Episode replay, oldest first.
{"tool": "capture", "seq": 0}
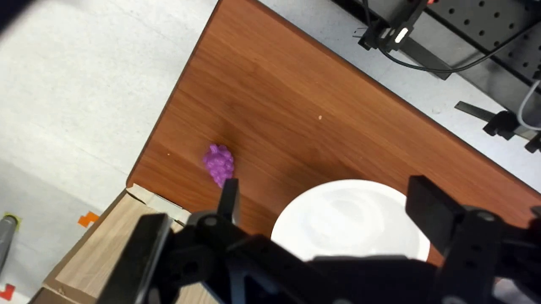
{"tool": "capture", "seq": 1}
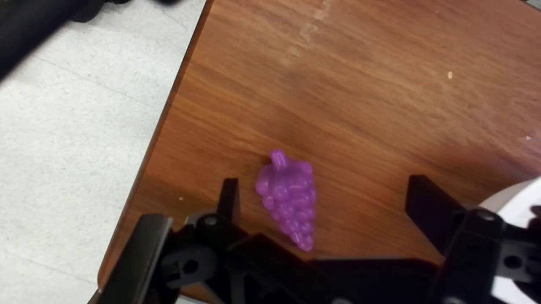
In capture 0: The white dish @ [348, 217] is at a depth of 48 centimeters.
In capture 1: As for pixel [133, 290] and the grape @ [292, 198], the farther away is the grape @ [292, 198].
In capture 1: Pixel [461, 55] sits 24 centimeters from the camera.
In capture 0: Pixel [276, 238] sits 42 centimeters from the camera.
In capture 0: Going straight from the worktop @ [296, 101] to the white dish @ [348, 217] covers 20 centimeters.
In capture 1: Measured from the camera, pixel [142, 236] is 10 centimeters away.
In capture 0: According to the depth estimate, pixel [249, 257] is 9 centimeters from the camera.
